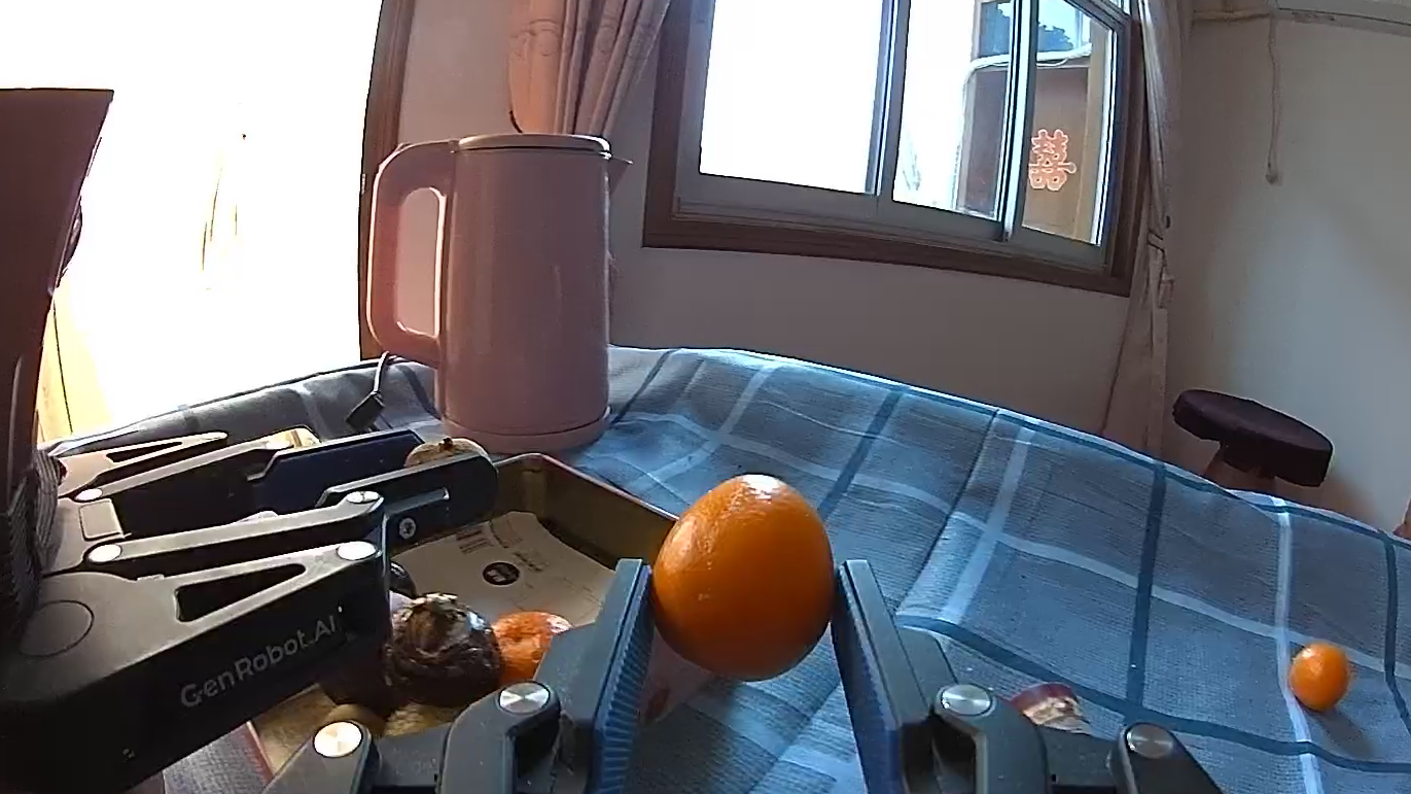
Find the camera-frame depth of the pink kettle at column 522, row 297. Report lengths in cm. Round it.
42cm
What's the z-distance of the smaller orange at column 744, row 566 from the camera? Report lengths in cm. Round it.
11cm
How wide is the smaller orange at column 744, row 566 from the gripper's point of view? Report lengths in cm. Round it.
3cm
